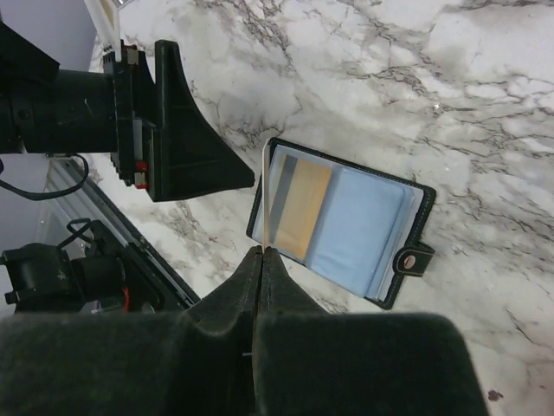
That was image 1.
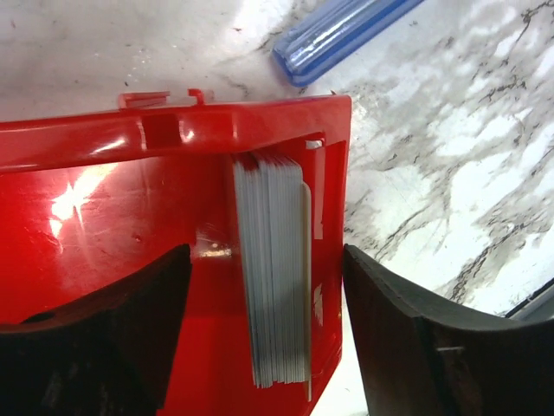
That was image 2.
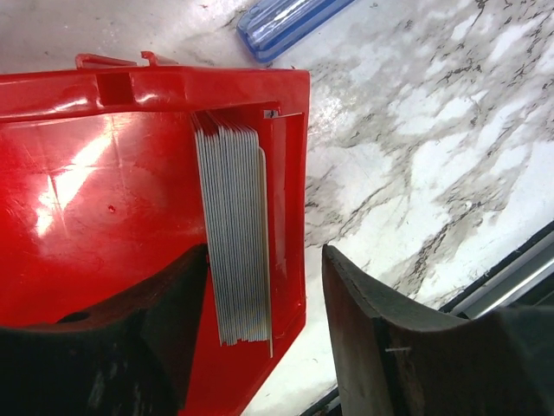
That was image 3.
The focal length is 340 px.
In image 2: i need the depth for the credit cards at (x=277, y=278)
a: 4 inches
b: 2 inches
a
